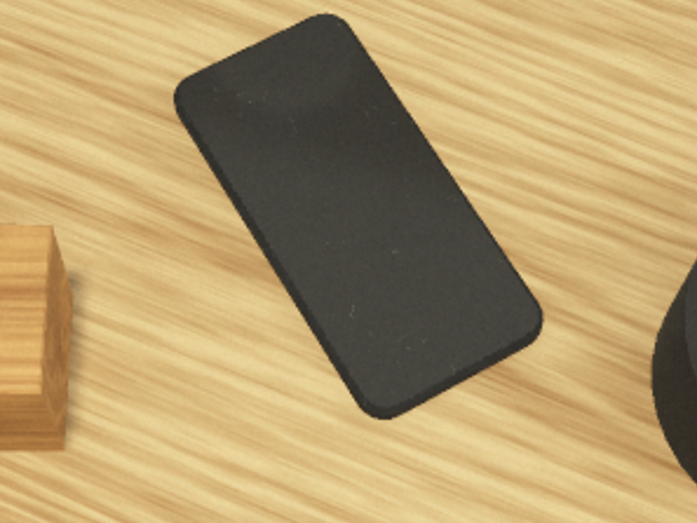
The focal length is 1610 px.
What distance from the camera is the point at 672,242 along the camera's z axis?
561 mm

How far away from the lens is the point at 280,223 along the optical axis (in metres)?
0.550

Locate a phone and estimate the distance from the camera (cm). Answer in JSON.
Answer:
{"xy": [357, 216], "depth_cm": 55.2}

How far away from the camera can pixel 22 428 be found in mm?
499

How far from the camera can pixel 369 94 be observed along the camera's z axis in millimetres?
573

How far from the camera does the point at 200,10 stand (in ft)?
1.951

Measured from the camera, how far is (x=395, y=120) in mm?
569

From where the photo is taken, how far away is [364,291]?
0.540 m
